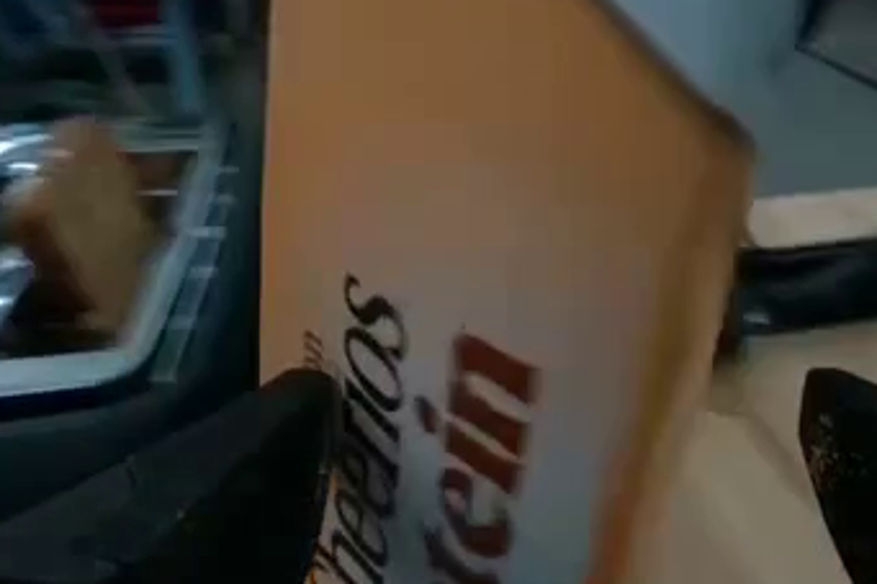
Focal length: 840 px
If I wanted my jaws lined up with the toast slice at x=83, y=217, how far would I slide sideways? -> Left by 5.5 inches
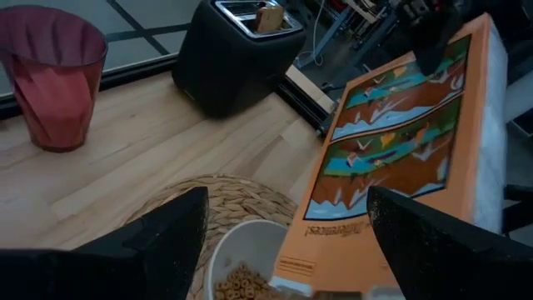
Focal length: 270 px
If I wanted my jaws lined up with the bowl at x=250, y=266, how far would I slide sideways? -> Left by 1.4 inches
